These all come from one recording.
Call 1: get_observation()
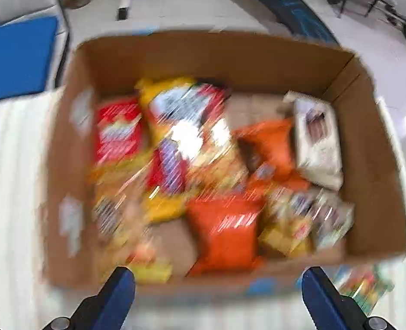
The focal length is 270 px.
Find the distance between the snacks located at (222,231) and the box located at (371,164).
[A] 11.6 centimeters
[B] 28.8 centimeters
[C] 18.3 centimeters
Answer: [C] 18.3 centimeters
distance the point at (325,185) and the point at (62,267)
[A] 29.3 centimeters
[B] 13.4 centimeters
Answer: [A] 29.3 centimeters
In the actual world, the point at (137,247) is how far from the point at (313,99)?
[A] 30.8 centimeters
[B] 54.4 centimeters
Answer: [A] 30.8 centimeters
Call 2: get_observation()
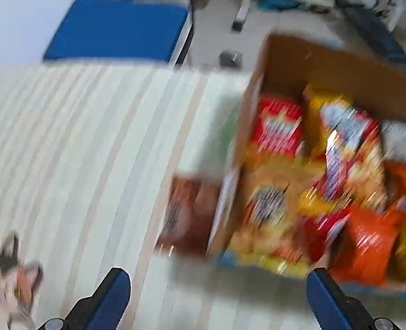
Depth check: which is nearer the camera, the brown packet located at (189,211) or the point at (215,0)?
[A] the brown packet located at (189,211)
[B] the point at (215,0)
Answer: [A] the brown packet located at (189,211)
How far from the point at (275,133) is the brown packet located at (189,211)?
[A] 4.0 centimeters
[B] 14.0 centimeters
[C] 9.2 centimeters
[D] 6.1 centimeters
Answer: [B] 14.0 centimeters
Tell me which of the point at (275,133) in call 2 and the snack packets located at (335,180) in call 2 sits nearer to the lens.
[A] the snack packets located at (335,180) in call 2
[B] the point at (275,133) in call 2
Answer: [A] the snack packets located at (335,180) in call 2
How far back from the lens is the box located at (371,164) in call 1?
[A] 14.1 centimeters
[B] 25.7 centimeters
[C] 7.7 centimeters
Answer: [B] 25.7 centimeters
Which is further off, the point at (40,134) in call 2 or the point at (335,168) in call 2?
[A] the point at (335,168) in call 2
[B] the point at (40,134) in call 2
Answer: [B] the point at (40,134) in call 2
